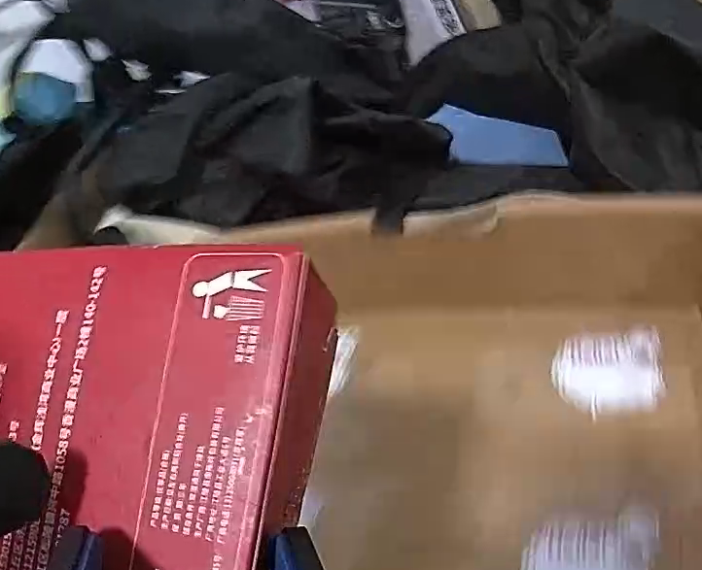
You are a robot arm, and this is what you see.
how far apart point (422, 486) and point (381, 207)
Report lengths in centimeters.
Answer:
Approximately 25.0 centimeters
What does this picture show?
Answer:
It shows a red printed box held in front of an open cardboard box, with a pile of black material in the background.
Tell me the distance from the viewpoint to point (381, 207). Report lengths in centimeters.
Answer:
Approximately 47.1 centimeters
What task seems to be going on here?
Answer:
Moving a packaged item with a gripper
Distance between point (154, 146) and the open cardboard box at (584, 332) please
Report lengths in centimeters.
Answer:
Approximately 37.6 centimeters
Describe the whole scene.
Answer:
A red box with white printed text and a litter-disposal symbol is held close to the camera at the lower left. Behind it is a brown cardboard box with blurry white patches with dark stripes inside. Black fabric or bags and a few other items, including something blue, lie beyond the cardboard edge.
